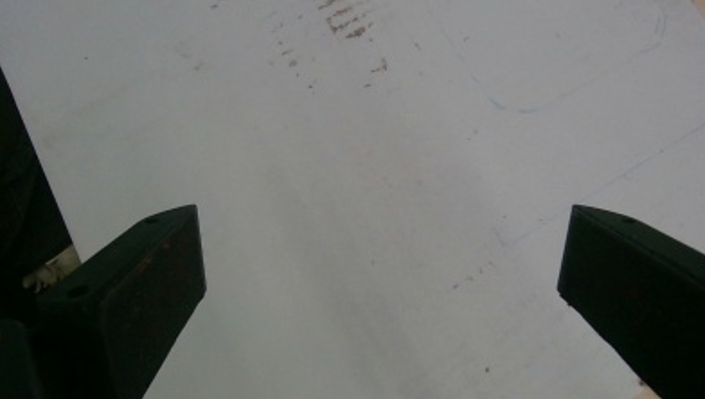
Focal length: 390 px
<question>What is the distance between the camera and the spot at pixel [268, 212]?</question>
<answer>Maybe 262 millimetres.</answer>
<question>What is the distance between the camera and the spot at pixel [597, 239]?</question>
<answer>Maybe 84 millimetres.</answer>
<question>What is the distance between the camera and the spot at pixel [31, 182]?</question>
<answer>Maybe 478 millimetres.</answer>
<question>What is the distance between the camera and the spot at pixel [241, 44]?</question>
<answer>Maybe 286 millimetres.</answer>
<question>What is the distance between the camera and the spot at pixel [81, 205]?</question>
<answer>Maybe 253 millimetres.</answer>
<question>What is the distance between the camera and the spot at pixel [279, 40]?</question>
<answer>Maybe 289 millimetres.</answer>
